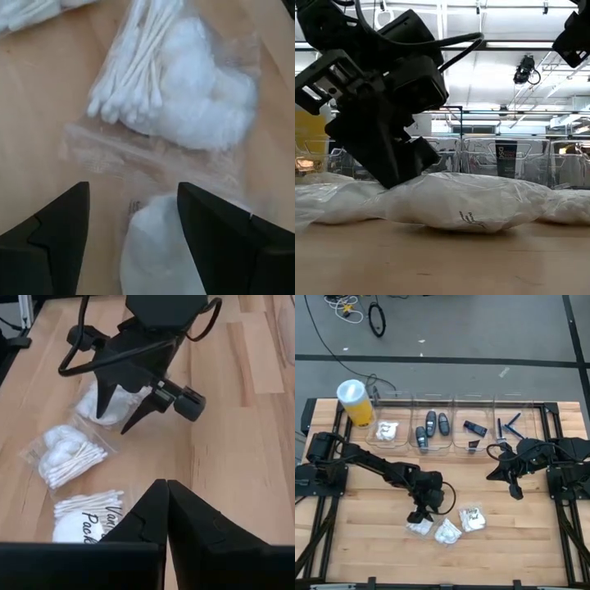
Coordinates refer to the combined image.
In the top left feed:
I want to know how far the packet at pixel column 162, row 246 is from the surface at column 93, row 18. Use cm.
12.5cm.

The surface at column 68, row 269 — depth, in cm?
7.2cm.

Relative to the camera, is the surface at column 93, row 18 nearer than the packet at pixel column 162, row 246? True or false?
False.

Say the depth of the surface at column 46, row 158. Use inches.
4.4in.

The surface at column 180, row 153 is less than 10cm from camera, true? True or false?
False.

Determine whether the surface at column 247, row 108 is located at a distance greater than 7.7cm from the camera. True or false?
True.

